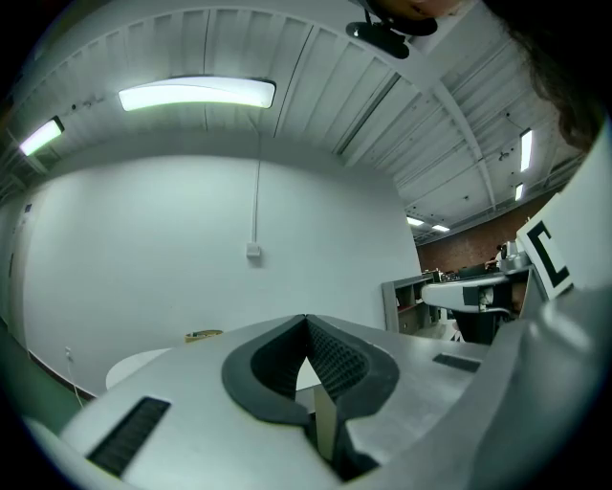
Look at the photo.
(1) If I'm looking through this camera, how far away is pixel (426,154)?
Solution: 157.7 cm
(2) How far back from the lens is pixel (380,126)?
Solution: 109.3 cm
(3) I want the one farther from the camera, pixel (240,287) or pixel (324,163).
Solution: pixel (324,163)
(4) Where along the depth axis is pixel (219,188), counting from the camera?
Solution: 96.5 cm
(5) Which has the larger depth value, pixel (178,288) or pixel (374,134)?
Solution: pixel (374,134)
